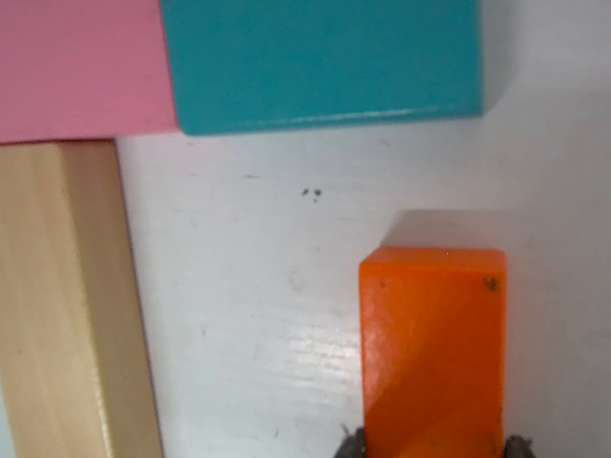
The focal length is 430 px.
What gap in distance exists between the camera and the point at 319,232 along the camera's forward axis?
102 millimetres

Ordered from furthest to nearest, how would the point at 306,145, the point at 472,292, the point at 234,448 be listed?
the point at 234,448 → the point at 306,145 → the point at 472,292

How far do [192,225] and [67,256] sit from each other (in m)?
0.026

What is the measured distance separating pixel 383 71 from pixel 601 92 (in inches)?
1.69

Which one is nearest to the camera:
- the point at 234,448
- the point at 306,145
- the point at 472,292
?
the point at 472,292

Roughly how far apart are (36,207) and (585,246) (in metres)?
0.120

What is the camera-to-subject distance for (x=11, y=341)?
12.6 centimetres

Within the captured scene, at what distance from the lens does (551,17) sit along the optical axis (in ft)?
0.240

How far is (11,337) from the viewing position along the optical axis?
0.125 m

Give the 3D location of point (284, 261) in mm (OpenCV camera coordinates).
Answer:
(-4, 7, 107)

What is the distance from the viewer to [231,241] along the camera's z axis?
11.1 cm

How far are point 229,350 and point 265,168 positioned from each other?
0.146 feet

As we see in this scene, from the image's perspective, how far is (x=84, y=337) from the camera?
11.7cm

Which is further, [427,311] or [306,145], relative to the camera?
[306,145]

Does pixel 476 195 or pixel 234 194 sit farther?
pixel 234 194

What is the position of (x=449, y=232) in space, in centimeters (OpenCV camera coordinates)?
(3.1, 0.1, 9.0)

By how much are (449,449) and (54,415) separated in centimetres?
9.7

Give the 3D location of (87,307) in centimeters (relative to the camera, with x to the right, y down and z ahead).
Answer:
(-4.7, 1.6, 11.5)

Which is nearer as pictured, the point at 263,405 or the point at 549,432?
the point at 549,432

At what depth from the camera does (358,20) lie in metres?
0.077

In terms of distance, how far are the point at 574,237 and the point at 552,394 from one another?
3.4cm

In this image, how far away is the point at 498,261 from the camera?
3.03 inches

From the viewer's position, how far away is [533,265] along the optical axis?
0.084m
